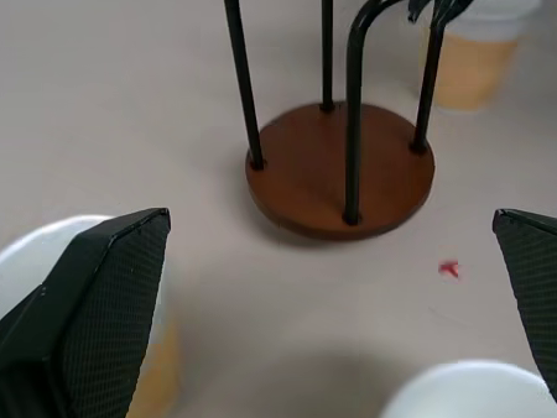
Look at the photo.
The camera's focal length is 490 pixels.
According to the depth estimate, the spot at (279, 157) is 29.3 centimetres from the camera.
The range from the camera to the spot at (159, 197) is 32.2 centimetres.
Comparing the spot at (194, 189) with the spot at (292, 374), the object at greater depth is the spot at (194, 189).
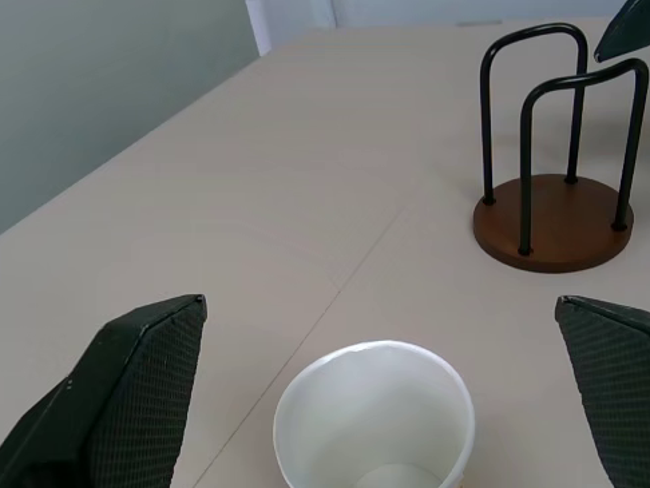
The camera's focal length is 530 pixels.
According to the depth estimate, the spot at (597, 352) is 8.9 centimetres from the camera.
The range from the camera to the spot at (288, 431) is 19.9 centimetres.
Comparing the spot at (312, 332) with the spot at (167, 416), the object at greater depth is the spot at (312, 332).
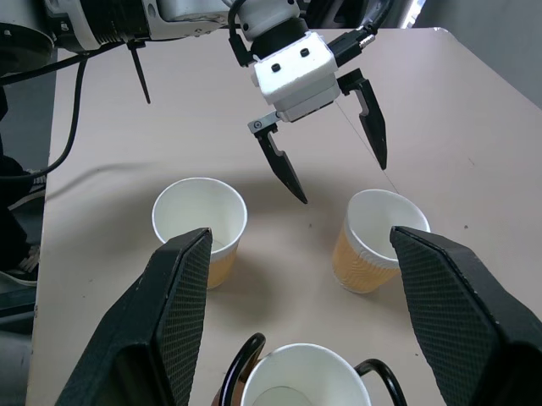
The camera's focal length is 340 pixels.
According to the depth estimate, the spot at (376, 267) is 27.6 centimetres from the camera.
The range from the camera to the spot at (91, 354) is 5.8 centimetres.
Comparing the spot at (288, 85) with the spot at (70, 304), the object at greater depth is the spot at (70, 304).
